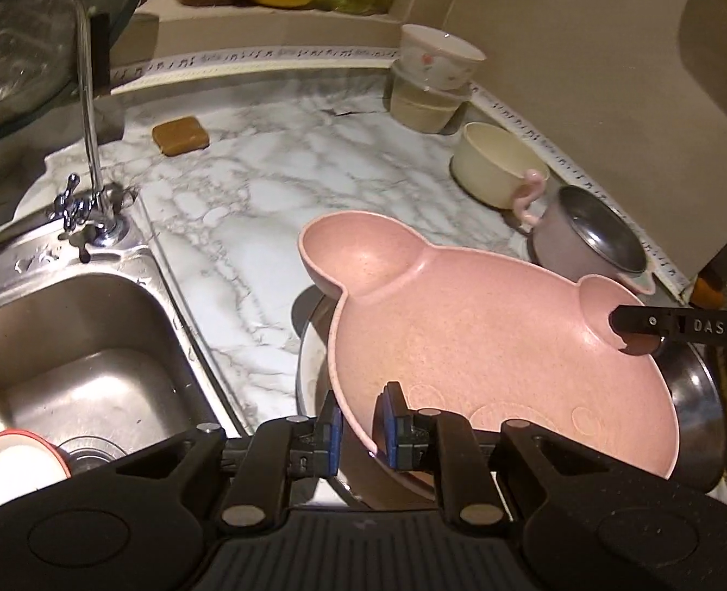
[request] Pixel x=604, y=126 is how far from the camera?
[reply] 391 mm
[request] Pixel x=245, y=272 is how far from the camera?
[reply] 292 mm
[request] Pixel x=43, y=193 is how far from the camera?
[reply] 278 mm
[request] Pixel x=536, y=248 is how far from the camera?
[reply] 391 mm
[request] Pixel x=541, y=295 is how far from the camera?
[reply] 230 mm
